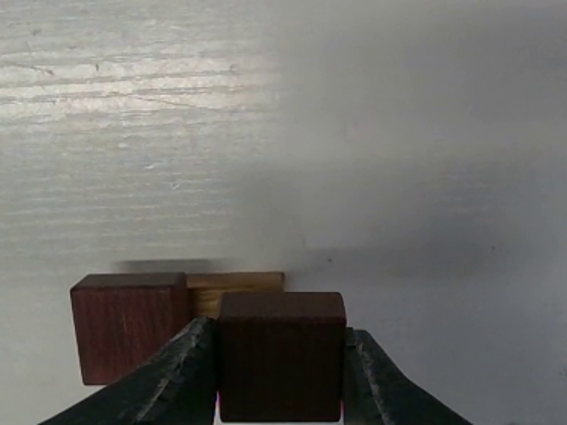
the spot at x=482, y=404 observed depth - 19.7 cm
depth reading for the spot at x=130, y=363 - 16.7 cm
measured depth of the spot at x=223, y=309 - 14.2 cm
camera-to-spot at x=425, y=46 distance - 17.6 cm
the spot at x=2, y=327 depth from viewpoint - 19.8 cm
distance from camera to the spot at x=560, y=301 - 18.9 cm
